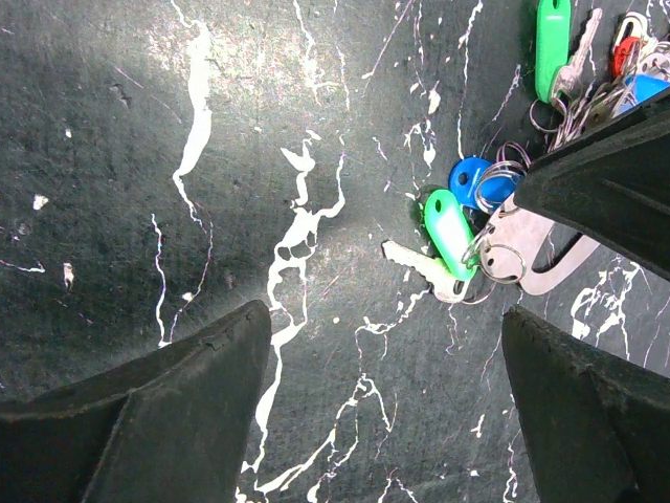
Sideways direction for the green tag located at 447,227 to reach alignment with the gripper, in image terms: left.
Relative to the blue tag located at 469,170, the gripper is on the left.
